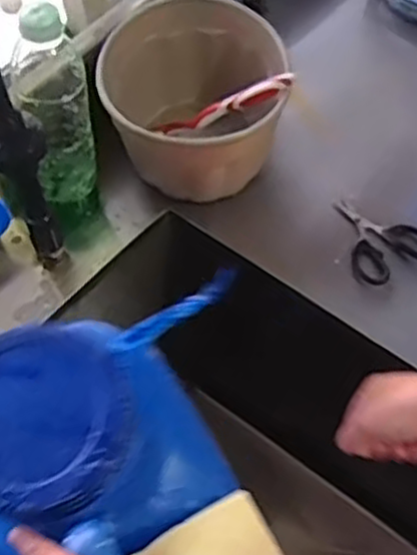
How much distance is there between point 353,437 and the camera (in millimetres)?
542

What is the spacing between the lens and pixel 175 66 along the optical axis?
766 mm

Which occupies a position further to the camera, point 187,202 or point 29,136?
point 187,202

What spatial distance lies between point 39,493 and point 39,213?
1.021ft

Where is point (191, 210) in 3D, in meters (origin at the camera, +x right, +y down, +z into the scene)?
(-0.016, -0.062, 0.725)

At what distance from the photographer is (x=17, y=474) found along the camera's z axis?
0.41m

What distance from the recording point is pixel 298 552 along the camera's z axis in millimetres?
880

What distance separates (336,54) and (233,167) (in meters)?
0.32

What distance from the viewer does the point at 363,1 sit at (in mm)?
954

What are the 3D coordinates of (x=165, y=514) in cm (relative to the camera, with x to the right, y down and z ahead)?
(-2.7, 14.6, 42.9)

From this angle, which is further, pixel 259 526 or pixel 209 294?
pixel 209 294

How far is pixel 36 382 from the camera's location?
441mm

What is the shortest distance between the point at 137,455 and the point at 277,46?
43.1 centimetres

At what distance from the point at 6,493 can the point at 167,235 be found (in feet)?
1.23

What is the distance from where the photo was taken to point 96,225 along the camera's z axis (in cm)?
74.3

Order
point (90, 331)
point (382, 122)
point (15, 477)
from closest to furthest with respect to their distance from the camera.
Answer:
point (15, 477)
point (90, 331)
point (382, 122)

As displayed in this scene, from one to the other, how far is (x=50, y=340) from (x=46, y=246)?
0.26 meters

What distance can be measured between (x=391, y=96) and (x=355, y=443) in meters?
0.46

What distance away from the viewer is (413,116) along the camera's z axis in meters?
0.82

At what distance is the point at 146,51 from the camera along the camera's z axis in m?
0.75

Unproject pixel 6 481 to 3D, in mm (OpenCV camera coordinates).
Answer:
(-120, 120, 413)

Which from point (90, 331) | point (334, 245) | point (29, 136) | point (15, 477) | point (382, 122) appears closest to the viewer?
point (15, 477)

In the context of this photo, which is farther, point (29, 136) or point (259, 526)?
point (29, 136)
